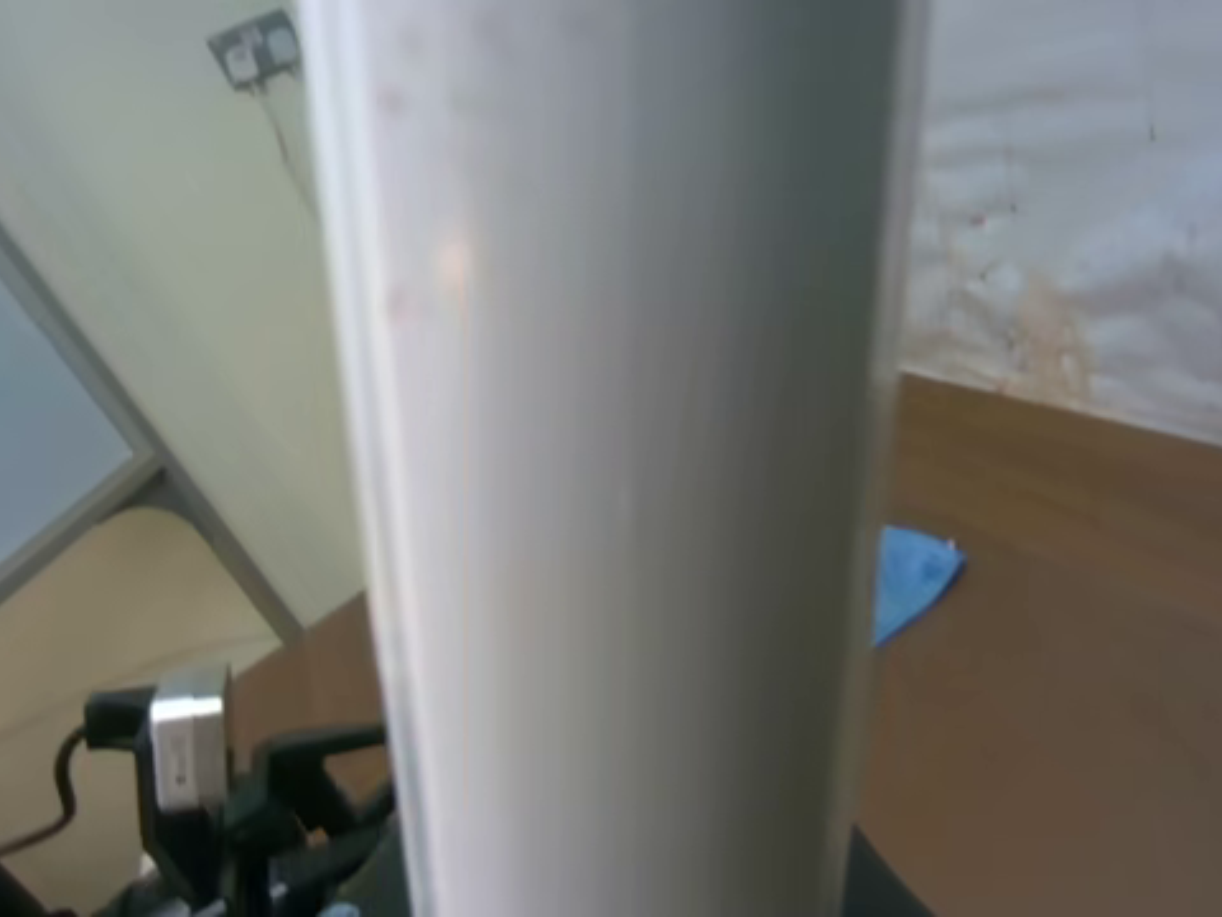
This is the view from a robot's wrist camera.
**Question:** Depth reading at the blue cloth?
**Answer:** around 56.6cm

